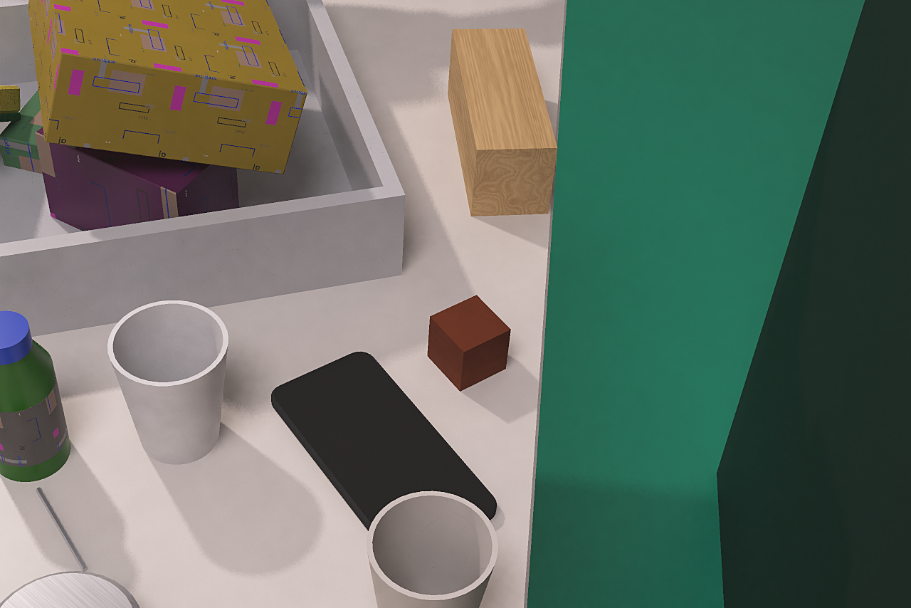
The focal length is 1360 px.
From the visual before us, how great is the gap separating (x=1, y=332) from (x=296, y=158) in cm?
34.7

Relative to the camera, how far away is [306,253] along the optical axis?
0.931m

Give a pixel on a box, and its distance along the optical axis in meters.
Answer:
(168,80), 0.859 meters

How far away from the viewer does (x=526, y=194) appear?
1.015m

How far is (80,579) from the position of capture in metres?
0.737

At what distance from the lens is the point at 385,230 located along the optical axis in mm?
938

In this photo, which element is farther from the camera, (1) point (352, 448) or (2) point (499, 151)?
(2) point (499, 151)

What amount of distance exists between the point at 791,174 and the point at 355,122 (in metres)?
1.371

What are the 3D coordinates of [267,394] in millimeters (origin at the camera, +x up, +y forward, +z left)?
(-59, 886, 122)

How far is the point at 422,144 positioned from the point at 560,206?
1.043m

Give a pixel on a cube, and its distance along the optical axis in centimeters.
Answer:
(468, 342), 87.7 centimeters

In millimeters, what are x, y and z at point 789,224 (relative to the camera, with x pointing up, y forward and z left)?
(123, 2111, -520)

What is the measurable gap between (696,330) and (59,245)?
122.5 cm

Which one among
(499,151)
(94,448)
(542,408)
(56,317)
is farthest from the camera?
(542,408)

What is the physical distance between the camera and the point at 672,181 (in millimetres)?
2170

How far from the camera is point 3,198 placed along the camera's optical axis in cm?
100.2

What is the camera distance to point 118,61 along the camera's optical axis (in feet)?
2.764

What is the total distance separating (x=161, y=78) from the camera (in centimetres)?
85.7
